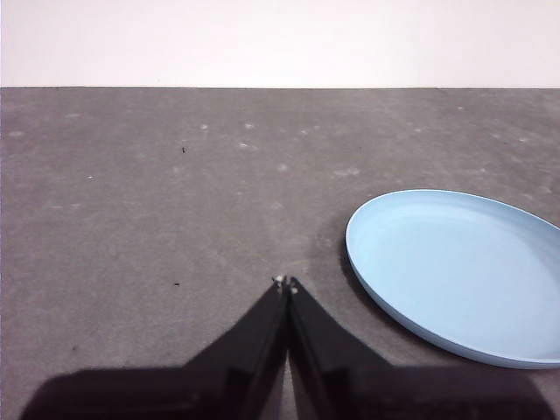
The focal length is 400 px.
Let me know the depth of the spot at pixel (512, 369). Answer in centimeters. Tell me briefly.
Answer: The spot at pixel (512, 369) sits 24.0 centimeters from the camera.
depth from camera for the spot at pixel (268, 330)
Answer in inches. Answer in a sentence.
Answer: The spot at pixel (268, 330) has a depth from the camera of 3.7 inches.
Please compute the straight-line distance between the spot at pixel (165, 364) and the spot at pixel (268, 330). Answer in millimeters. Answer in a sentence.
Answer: The 3D distance between the spot at pixel (165, 364) and the spot at pixel (268, 330) comes to 173 millimeters.
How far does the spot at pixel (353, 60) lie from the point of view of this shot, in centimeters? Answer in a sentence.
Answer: Measured from the camera, the spot at pixel (353, 60) is 77.1 centimeters away.
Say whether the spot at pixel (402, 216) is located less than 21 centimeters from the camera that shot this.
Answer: No.
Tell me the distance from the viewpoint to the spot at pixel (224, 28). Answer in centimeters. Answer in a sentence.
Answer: Seen from the camera, the spot at pixel (224, 28) lies at a depth of 69.1 centimeters.
